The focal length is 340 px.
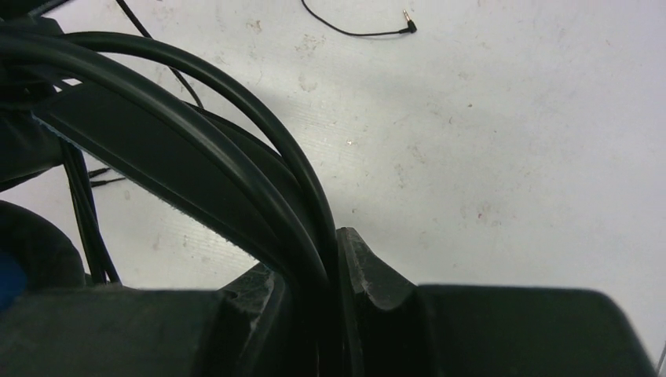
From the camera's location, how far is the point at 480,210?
40.5 cm

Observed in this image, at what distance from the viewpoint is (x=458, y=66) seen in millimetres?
401

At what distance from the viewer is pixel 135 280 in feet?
1.368

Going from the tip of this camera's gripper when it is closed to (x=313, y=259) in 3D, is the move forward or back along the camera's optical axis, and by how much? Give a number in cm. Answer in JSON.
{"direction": "back", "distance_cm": 6.4}

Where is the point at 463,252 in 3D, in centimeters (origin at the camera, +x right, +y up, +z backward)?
(16.0, -7.7, -40.7)

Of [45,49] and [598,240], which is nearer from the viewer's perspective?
[45,49]

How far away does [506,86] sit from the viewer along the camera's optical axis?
1.314ft

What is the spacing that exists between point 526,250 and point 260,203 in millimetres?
418

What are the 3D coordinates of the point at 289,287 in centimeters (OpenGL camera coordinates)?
(-1.0, -2.4, -8.1)

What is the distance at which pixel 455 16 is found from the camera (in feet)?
1.312

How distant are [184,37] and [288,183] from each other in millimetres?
394

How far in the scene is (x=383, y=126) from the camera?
40.5 cm

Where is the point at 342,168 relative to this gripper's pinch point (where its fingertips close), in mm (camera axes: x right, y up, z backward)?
(18, 41, -258)

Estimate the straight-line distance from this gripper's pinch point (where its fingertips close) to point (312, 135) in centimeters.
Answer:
27.1

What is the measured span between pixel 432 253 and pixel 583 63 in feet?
0.943

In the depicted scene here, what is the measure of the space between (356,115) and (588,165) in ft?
0.927

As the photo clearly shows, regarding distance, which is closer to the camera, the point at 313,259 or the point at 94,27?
the point at 313,259

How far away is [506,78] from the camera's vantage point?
1.314 ft

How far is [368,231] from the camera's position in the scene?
1.342ft

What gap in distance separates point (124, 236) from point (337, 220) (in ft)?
0.860

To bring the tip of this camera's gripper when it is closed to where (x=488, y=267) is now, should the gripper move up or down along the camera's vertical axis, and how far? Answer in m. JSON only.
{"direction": "down", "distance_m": 0.077}

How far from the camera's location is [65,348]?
0.029m

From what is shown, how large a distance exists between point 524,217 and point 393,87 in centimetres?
22.0

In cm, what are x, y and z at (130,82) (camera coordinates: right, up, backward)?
(-4.5, 2.4, -7.5)
